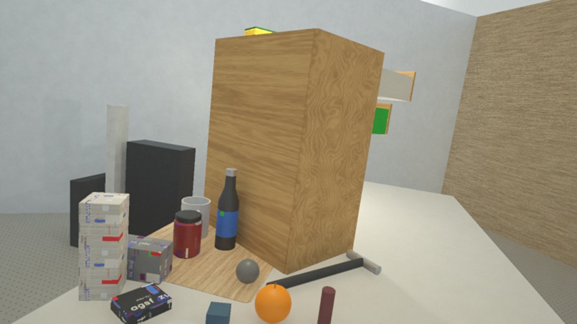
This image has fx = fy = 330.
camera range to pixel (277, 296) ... 63 cm
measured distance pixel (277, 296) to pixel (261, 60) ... 58 cm
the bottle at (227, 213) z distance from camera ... 91 cm
